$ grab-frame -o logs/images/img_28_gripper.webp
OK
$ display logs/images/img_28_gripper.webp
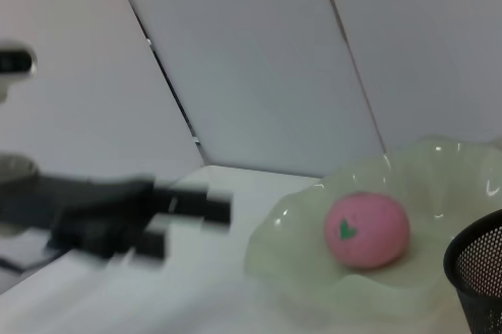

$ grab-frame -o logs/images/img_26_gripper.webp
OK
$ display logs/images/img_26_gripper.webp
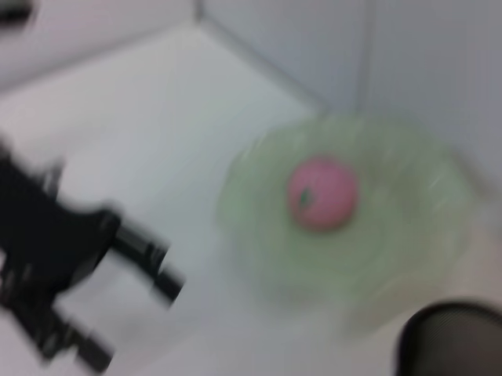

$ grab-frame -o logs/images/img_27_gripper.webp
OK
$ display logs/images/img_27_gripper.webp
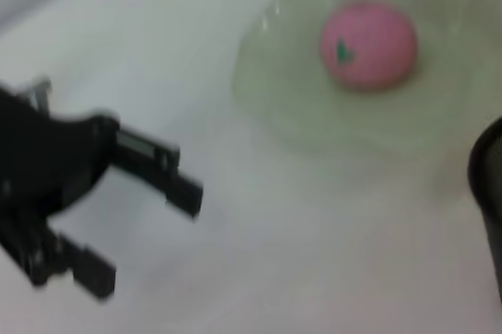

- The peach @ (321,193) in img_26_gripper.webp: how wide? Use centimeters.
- 7.0 centimeters
